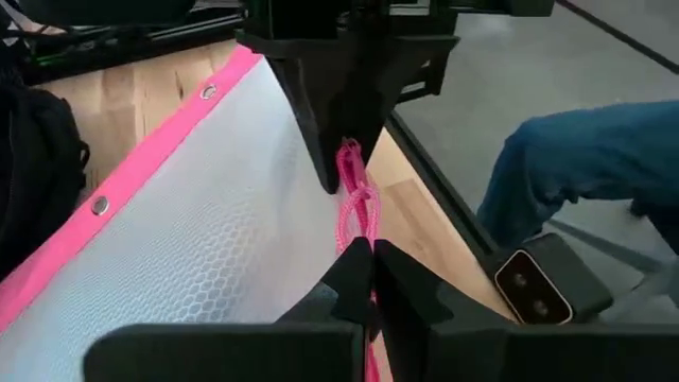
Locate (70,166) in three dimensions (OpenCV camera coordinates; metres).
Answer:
(-0.215, -0.022, 0.268)

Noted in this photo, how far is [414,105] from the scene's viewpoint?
5.348 feet

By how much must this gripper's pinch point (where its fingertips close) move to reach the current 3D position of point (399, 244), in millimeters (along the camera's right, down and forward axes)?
(32, 19, 147)

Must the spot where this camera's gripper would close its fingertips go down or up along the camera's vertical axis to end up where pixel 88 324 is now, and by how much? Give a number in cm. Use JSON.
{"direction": "down", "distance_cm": 5.2}

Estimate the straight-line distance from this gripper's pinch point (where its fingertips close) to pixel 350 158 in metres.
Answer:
0.056

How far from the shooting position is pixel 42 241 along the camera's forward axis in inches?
9.52

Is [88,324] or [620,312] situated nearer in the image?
[88,324]

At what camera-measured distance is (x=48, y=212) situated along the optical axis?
0.247 meters

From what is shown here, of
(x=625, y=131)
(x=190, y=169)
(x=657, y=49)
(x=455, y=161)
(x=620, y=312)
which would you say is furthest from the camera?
(x=657, y=49)

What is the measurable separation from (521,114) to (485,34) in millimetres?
731

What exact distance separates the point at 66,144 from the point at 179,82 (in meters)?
0.157

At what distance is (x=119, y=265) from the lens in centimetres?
20.3

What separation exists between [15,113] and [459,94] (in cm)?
169.3

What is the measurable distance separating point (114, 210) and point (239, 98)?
119 mm

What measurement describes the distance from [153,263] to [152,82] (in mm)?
282

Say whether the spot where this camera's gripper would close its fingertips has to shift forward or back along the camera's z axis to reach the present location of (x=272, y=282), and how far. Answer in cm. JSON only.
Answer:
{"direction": "forward", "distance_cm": 7.3}

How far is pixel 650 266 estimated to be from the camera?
1.077 m

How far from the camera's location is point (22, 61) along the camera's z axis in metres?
0.382

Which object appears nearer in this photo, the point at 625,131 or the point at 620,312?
the point at 625,131

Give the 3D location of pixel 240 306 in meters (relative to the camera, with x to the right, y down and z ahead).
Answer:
(-0.052, 0.057, 0.174)

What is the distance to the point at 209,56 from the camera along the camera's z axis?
0.421 meters

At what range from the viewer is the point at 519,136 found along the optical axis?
59.1 centimetres

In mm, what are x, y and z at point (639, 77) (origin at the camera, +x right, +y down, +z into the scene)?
(1500, -587, 1717)

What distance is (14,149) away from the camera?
227 mm

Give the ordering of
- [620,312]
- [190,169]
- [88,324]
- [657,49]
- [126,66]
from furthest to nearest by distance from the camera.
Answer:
[657,49] > [620,312] > [126,66] > [190,169] > [88,324]

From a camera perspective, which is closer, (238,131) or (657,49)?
(238,131)

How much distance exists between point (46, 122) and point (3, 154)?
0.139 feet
